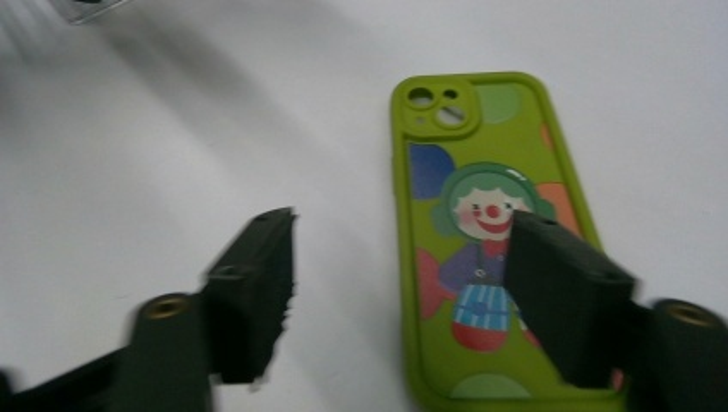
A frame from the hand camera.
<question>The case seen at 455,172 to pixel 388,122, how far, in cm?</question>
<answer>5.0cm</answer>
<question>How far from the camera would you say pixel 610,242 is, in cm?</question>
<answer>14.9cm</answer>
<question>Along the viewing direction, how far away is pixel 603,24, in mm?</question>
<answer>215mm</answer>
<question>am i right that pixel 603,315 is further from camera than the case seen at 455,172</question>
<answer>no</answer>
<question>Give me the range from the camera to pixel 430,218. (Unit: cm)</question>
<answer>15.1cm</answer>
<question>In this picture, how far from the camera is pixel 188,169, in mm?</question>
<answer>189mm</answer>
